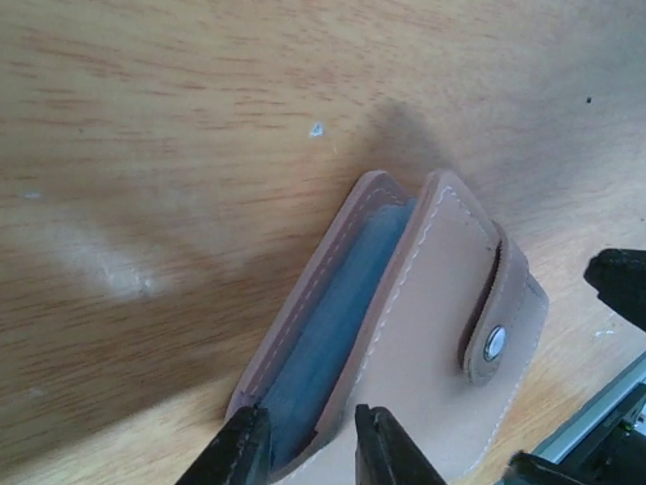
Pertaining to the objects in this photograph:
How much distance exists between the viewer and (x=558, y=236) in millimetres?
209

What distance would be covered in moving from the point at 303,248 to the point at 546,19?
0.321ft

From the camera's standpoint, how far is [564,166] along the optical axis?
0.611 feet

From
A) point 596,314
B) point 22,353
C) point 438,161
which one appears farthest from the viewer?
point 596,314

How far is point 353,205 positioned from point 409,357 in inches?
1.39

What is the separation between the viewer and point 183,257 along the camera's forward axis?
89 millimetres

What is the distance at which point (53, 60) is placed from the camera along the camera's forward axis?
6.5cm

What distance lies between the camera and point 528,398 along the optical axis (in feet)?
0.878

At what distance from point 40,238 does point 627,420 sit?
531mm

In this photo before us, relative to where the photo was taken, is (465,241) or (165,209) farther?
(465,241)

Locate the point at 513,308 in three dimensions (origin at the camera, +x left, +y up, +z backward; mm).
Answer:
(-51, -18, -135)

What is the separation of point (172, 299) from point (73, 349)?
0.060 ft

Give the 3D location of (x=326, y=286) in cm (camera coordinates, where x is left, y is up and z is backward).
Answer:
(-0.1, -1.0, -11.3)

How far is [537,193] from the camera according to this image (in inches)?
7.07

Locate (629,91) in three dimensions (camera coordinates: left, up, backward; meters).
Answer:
(-0.122, 0.060, -0.203)

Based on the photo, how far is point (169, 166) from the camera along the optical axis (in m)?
0.081

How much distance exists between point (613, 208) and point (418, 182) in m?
0.162

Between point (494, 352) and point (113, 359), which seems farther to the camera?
point (494, 352)

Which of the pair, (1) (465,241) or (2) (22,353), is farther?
(1) (465,241)

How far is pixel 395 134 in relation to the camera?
116mm

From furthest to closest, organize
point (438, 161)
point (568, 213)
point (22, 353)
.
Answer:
point (568, 213)
point (438, 161)
point (22, 353)

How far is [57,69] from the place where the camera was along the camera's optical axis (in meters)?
0.065
